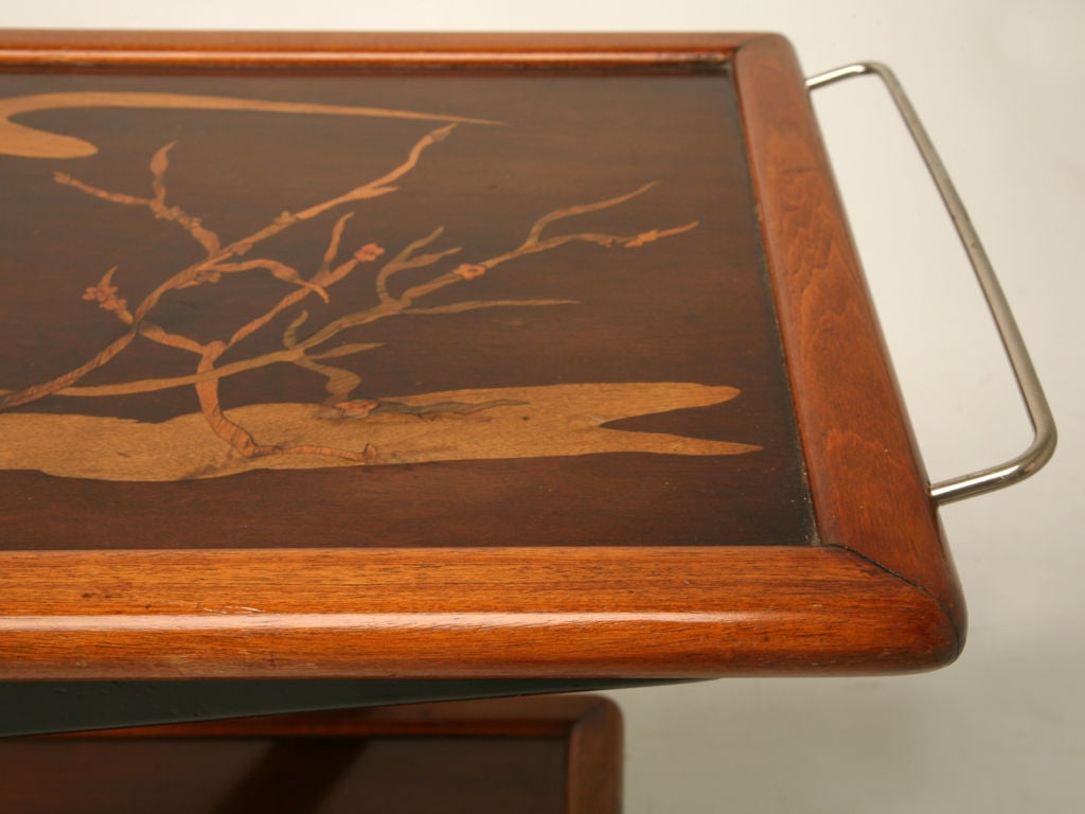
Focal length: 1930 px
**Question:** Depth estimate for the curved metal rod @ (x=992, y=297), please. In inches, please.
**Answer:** 41.4 in.

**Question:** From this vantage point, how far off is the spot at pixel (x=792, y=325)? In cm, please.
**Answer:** 105.8 cm.

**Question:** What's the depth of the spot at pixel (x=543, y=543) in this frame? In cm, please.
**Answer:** 93.9 cm.

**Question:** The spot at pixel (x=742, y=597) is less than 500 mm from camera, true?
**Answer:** Nope.

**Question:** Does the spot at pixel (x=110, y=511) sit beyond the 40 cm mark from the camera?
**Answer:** Yep.

